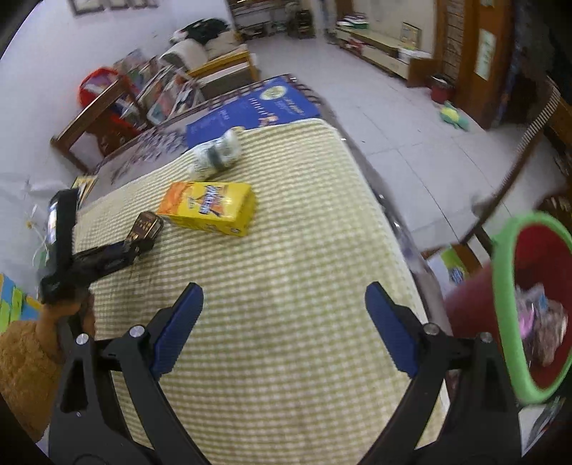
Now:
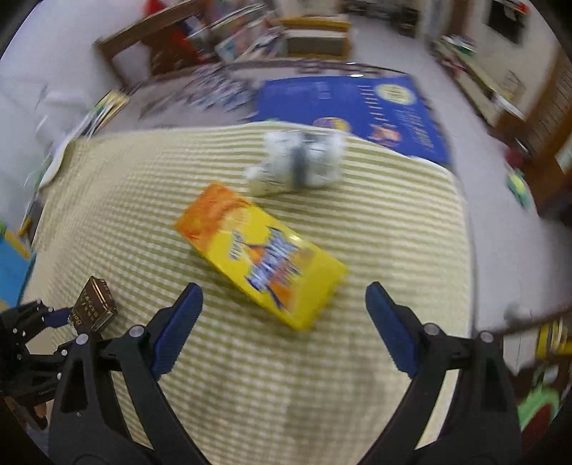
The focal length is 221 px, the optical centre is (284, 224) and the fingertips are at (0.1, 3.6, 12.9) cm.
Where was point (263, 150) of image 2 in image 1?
[194, 159]
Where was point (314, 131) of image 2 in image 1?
[223, 138]
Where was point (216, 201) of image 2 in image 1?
[176, 190]
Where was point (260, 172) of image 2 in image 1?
[194, 167]
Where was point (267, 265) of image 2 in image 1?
[207, 201]
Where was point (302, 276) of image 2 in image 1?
[226, 197]
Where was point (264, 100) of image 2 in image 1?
[190, 137]
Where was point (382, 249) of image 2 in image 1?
[281, 177]
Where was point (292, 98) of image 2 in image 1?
[206, 128]
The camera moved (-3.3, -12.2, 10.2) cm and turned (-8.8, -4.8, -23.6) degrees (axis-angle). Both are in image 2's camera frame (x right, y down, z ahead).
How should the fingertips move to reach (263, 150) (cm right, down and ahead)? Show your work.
Match in image 1: (194, 159)
Lens distortion: too large to triangulate
Depth ≈ 23.2 cm
Right of the camera ≈ -2.3 cm
Down from the camera ≈ -8.1 cm
Offset = (right, down, depth) - fingertips = (-2.3, -8.1, 23.2) - (0.1, 3.6, 12.9) = (-2.4, -11.7, 10.3) cm
Between the fingers? no
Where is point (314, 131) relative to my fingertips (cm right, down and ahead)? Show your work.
Match in image 1: (223, 138)
Lens distortion: too large to triangulate
Depth ≈ 23.2 cm
Right of the camera ≈ 3.4 cm
Down from the camera ≈ -10.5 cm
Offset = (right, down, depth) - fingertips = (3.4, -10.5, 23.2) - (0.1, 3.6, 12.9) = (3.3, -14.1, 10.3) cm
Between the fingers? no
